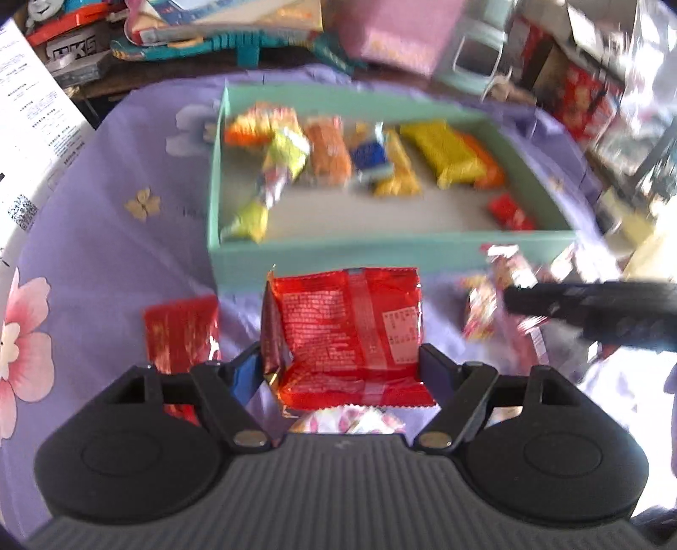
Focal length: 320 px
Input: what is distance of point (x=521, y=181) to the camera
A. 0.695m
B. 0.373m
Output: B. 0.373m
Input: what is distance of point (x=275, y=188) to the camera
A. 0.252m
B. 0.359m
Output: A. 0.252m
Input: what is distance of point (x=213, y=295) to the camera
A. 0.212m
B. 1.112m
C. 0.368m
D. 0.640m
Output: A. 0.212m
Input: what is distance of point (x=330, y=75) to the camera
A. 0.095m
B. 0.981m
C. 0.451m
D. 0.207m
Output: C. 0.451m
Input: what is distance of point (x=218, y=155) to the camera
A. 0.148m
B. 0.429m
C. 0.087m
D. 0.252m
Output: D. 0.252m
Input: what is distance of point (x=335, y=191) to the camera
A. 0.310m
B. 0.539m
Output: A. 0.310m
